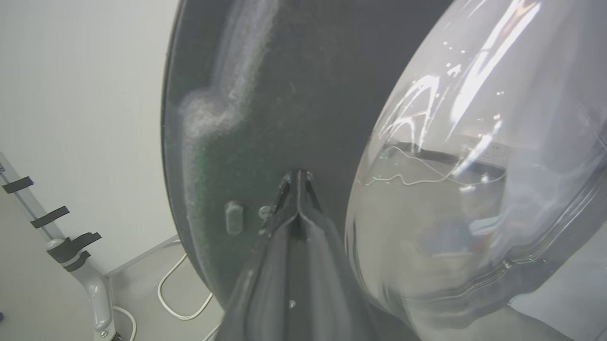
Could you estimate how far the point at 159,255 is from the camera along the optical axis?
2.935ft

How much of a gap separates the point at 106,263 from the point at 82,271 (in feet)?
0.269

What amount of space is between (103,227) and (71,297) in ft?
0.895

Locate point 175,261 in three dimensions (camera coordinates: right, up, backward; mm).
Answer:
(-473, -367, -859)

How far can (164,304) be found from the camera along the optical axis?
713mm

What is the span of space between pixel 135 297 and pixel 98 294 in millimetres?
116

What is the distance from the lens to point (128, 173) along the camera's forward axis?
678 mm

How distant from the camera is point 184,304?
708mm

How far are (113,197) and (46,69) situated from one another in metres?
0.370

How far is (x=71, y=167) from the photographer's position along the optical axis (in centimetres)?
58.5

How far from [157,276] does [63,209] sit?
371 mm

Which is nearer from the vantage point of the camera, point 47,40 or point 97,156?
point 47,40

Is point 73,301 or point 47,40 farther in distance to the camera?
point 73,301

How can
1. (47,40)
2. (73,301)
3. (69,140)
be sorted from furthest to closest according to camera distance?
1. (73,301)
2. (69,140)
3. (47,40)

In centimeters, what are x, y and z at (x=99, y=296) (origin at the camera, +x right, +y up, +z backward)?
(-59.8, -39.3, -65.3)

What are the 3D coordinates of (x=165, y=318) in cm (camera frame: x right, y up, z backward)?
(-40.9, -46.3, -67.5)

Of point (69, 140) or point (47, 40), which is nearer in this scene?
point (47, 40)

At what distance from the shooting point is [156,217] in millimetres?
785

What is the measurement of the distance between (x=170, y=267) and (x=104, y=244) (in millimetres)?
230

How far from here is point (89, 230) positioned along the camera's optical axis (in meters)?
0.670

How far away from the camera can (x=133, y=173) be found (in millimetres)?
686

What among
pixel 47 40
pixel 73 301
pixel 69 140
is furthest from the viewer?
pixel 73 301

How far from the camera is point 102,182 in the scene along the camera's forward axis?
64.4 cm
